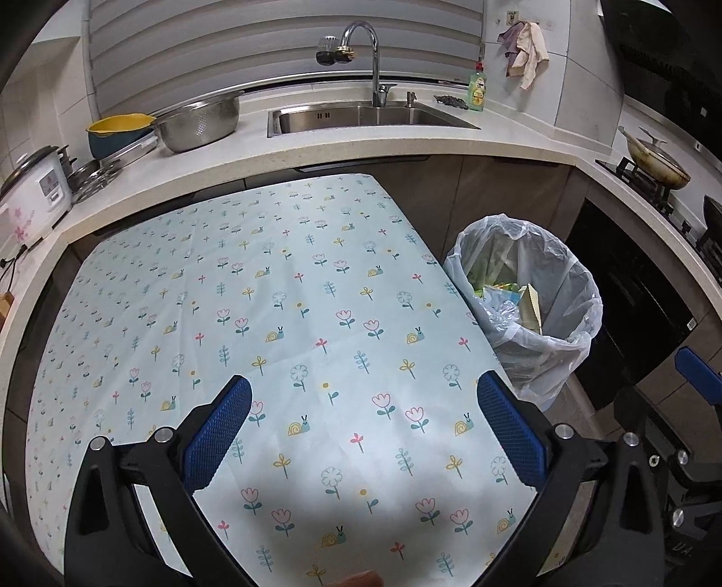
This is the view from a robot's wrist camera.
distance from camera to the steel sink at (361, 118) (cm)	88
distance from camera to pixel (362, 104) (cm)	85
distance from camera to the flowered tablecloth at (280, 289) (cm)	31
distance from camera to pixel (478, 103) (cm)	86
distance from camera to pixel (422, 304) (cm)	29
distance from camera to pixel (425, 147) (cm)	54
